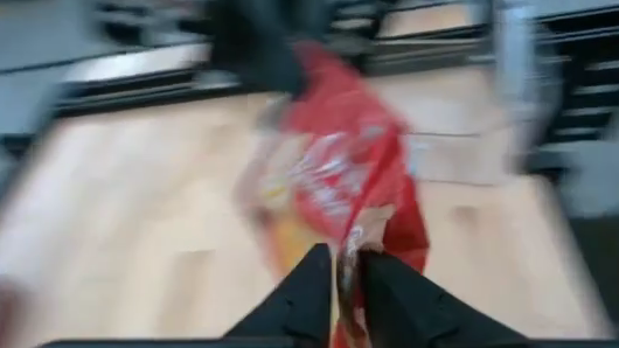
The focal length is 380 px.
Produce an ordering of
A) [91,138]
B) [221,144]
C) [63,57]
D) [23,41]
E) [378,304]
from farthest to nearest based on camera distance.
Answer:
1. [23,41]
2. [63,57]
3. [91,138]
4. [221,144]
5. [378,304]

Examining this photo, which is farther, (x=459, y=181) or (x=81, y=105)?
(x=81, y=105)

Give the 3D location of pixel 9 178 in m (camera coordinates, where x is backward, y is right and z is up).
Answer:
(-0.572, -0.460, -0.006)

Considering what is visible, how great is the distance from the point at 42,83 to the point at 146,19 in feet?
9.625

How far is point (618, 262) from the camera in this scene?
1.150ft

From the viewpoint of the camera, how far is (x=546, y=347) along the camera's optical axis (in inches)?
1.36

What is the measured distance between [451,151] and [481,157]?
3.5 cm

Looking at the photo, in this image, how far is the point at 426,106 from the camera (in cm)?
52.8

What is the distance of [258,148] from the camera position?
530 millimetres

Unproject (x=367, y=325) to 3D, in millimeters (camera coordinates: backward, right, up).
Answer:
(-91, 14, -37)

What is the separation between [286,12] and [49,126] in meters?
0.617

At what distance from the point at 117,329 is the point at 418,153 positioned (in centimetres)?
39.9

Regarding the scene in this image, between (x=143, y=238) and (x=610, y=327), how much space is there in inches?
19.24

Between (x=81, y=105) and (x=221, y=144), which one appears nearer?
(x=221, y=144)

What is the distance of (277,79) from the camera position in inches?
7.48

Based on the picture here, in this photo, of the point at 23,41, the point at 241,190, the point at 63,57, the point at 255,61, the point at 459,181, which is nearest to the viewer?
the point at 255,61

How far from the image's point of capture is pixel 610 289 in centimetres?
33.6

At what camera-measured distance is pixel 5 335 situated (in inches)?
16.02

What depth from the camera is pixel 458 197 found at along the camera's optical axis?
0.425 m

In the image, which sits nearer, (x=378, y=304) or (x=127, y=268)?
(x=378, y=304)

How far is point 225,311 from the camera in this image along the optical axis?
384mm

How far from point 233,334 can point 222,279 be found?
0.371m

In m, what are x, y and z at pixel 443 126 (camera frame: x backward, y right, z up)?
(-0.498, 0.175, 0.062)
